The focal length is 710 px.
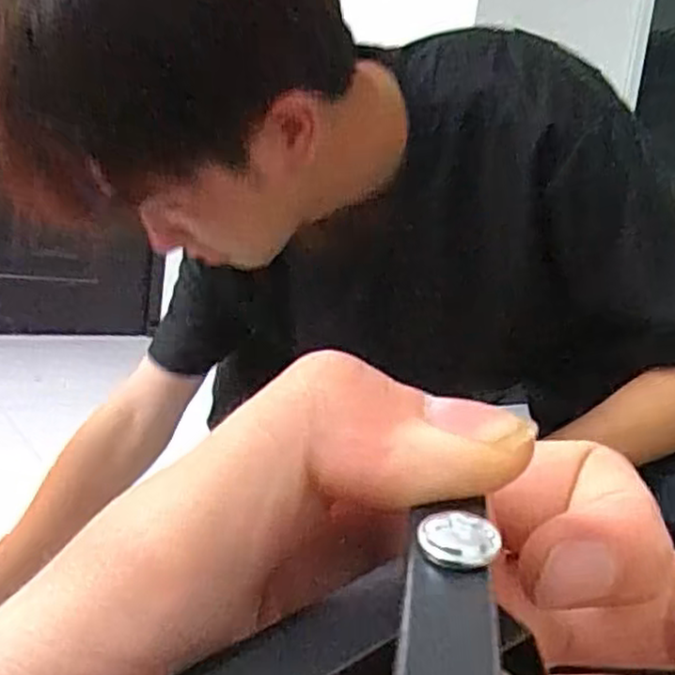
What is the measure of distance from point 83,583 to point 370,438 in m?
0.04

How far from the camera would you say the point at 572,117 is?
0.53 meters

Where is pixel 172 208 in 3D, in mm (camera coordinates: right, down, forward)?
(-108, -85, 467)

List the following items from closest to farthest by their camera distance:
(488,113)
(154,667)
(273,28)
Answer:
(154,667) < (273,28) < (488,113)

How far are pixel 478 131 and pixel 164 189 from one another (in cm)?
25.4

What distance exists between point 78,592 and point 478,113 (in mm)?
528

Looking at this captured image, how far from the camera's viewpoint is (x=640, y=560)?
0.11 meters

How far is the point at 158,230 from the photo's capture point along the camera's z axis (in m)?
0.50

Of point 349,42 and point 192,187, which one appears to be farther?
point 349,42

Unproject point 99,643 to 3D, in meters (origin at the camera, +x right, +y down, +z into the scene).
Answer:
(-0.029, 0.037, 0.087)

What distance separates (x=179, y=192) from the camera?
1.471 ft

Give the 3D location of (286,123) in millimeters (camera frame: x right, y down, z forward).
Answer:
(-32, -135, 451)

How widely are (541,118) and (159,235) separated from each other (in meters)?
0.30

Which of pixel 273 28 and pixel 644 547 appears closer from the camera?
pixel 644 547

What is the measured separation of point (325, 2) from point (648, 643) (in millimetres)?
420

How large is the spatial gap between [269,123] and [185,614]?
388 millimetres

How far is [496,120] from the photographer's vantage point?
548 mm

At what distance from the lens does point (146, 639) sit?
8.8 centimetres

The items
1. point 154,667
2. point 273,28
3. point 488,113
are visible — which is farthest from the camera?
point 488,113

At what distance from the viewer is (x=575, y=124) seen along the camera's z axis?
528 mm

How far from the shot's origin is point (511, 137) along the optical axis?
1.770ft

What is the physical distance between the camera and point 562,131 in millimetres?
526

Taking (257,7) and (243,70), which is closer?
(257,7)
